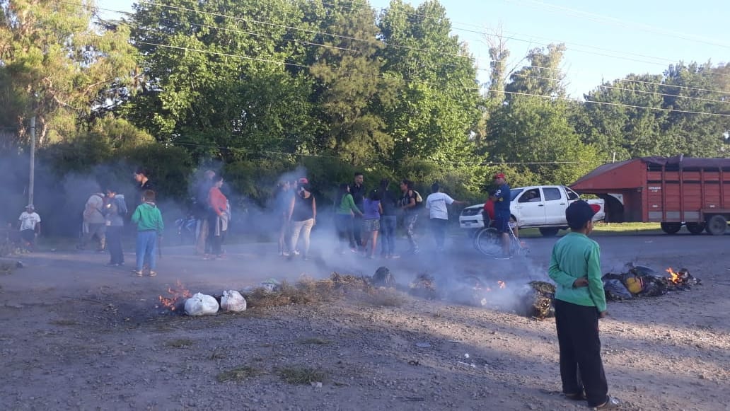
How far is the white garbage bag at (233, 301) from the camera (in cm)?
752.7
